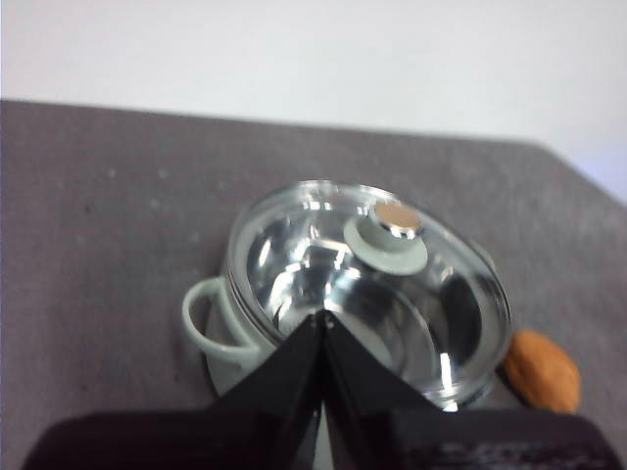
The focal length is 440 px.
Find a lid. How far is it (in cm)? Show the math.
Pixel: (354, 252)
Endpoints: (232, 230), (508, 333)
Apparent size = √((508 − 232)² + (333 − 230)²) = 295 px
Physical size ≈ 23.6 cm
Distance = focal length × physical size ÷ apparent size = 440 × 23.6 ÷ 295 = 35.2 cm
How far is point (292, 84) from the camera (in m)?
0.83
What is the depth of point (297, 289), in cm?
46.2
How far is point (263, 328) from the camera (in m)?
0.29
